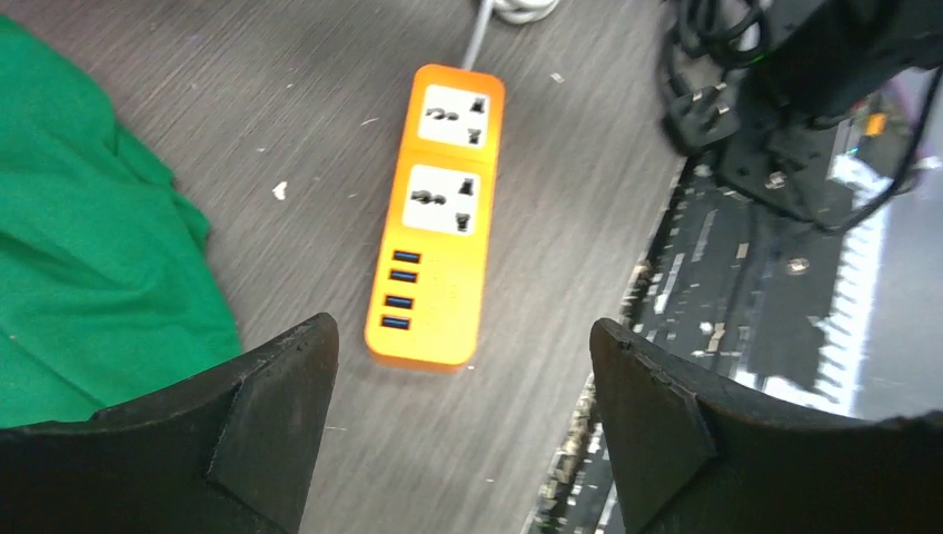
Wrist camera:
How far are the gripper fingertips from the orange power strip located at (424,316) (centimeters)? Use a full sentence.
From the end effector fingertips to the orange power strip located at (424,316) it is 6.5 cm.
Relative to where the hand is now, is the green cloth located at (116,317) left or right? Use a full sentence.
The green cloth located at (116,317) lies to the gripper's left.
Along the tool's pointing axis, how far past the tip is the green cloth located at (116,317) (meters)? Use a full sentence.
The approach depth from the fingertips to the green cloth located at (116,317) is about 0.029 m.
